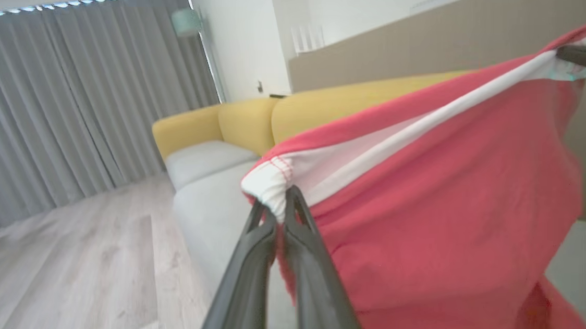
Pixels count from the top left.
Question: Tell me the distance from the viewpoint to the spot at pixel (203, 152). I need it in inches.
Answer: That's 80.4 inches.

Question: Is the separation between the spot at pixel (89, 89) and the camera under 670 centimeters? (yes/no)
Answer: yes

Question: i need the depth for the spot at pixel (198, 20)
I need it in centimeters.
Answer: Depth: 267.0 centimeters.

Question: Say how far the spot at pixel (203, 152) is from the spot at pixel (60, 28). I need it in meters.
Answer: roughly 2.216 meters

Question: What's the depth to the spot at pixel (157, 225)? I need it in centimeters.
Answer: Roughly 175.1 centimeters from the viewpoint.

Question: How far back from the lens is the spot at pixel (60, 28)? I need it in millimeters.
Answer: Its depth is about 2475 millimeters.

